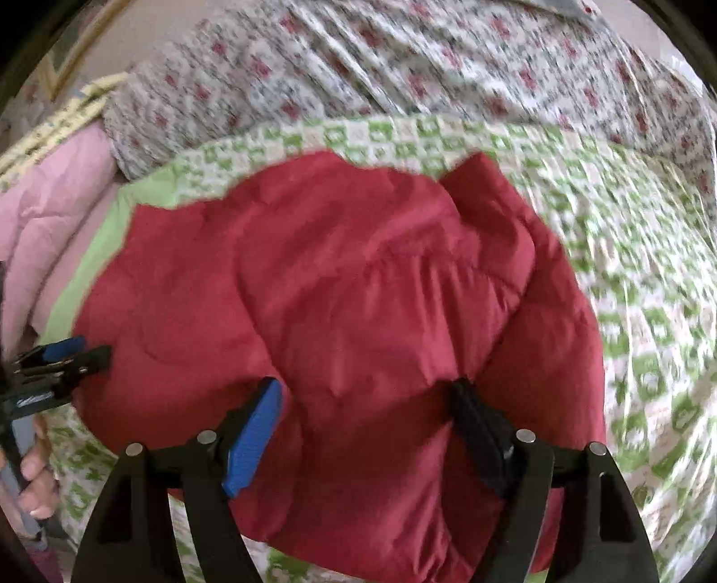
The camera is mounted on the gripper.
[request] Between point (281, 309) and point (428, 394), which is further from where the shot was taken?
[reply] Point (281, 309)
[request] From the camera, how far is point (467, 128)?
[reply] 37.3 cm
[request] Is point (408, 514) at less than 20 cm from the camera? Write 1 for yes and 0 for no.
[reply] 1
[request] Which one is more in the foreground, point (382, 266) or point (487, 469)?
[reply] Point (487, 469)
